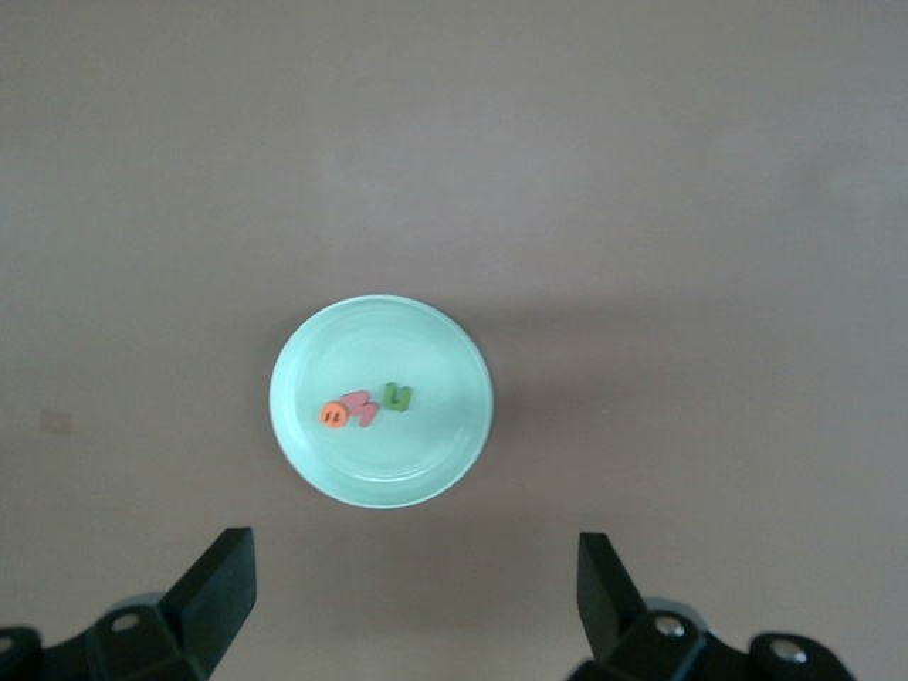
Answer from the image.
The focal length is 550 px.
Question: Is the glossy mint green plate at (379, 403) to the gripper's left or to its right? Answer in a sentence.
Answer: The glossy mint green plate at (379, 403) is positioned to the gripper's left.

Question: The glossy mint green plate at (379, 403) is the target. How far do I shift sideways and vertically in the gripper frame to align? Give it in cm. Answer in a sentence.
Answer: The gripper should go 5.9 centimeters to the left and 3.7 centimeters down.

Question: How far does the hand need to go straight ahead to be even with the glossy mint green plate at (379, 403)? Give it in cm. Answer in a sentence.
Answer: Projected onto the approach axis, the distance from the fingertips to the glossy mint green plate at (379, 403) comes to 34.7 centimeters.

